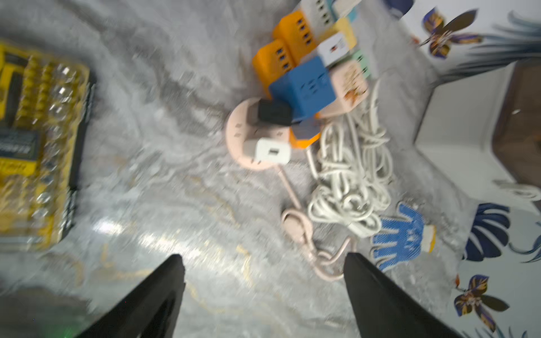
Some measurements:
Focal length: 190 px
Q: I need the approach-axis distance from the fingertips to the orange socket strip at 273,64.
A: The orange socket strip at 273,64: 10.1 inches.
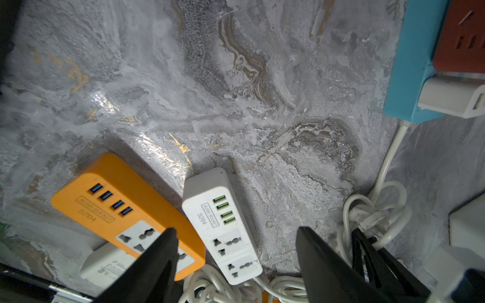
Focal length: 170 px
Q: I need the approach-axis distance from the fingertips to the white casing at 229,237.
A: The white casing at 229,237: 2.6 inches.
